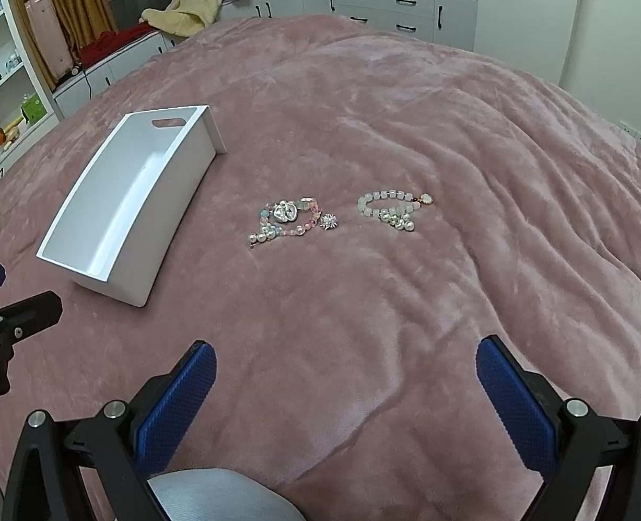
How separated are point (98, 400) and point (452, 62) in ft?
2.901

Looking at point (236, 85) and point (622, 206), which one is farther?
point (236, 85)

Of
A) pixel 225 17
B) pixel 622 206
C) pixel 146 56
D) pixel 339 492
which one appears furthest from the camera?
pixel 225 17

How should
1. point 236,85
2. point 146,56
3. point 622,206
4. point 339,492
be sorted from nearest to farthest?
1. point 339,492
2. point 622,206
3. point 236,85
4. point 146,56

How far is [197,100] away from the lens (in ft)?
1.986

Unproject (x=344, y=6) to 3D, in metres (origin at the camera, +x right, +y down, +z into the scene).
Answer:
(0.110, -1.596, 1.548)

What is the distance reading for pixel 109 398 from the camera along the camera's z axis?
307 mm

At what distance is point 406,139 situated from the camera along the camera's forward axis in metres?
0.448

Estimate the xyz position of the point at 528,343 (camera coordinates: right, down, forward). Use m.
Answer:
(0.192, 0.081, 0.247)

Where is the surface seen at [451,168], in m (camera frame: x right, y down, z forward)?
(0.177, -0.126, 0.398)

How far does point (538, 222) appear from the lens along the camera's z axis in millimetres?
322

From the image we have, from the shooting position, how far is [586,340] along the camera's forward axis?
0.219 meters

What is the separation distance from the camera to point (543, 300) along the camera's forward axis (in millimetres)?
262

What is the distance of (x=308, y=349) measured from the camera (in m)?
0.297

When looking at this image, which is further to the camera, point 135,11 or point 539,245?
point 135,11

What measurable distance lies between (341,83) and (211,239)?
0.409m

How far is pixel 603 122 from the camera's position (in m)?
0.402

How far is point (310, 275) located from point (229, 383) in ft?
0.467

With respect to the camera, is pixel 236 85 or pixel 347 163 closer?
pixel 347 163

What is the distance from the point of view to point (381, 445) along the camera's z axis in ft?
0.738

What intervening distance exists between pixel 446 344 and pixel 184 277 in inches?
12.31

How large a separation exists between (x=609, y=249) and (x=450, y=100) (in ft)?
1.211

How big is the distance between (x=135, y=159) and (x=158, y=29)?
4.861 ft
